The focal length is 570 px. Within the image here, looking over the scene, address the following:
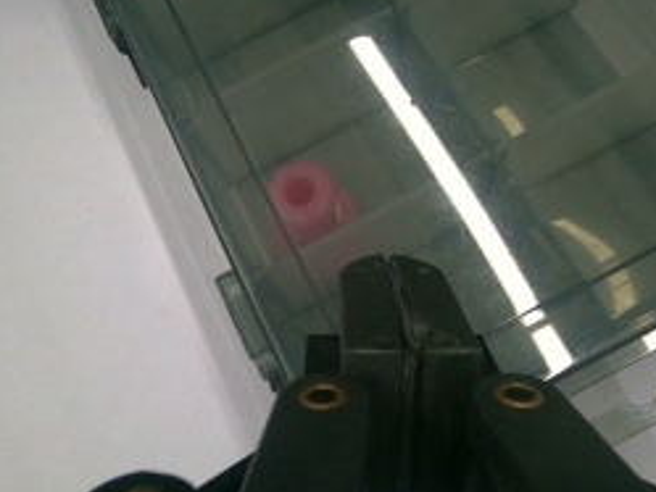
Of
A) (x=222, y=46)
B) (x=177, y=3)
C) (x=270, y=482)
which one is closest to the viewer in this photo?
(x=270, y=482)

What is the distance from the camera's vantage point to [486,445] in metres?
0.07

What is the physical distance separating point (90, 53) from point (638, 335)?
0.663 ft

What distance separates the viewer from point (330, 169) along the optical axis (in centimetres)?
18.3

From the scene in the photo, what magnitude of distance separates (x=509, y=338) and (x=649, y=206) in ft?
0.26

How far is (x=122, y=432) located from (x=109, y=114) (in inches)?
4.31

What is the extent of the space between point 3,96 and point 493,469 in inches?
8.70

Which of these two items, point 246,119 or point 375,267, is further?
point 246,119

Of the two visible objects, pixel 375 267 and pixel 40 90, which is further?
pixel 40 90

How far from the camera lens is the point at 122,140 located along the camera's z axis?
201mm

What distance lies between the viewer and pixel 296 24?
0.20 metres

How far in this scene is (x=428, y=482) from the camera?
0.08 m

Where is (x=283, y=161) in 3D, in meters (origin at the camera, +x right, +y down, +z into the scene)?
(-0.014, -0.027, 0.186)

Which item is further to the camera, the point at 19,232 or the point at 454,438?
the point at 19,232

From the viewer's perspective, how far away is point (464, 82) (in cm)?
18.5

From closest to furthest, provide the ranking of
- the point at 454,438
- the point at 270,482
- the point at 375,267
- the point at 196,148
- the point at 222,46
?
the point at 270,482 < the point at 454,438 < the point at 375,267 < the point at 196,148 < the point at 222,46

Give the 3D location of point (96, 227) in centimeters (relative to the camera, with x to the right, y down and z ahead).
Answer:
(-7.7, -0.6, 19.2)

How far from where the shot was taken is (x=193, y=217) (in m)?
0.19

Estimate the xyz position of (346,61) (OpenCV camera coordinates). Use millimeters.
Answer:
(5, -50, 159)

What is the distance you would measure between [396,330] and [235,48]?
0.15 m

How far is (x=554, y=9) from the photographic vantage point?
0.18 metres

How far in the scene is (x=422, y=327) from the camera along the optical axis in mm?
81

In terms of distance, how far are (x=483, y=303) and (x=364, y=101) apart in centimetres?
8.5
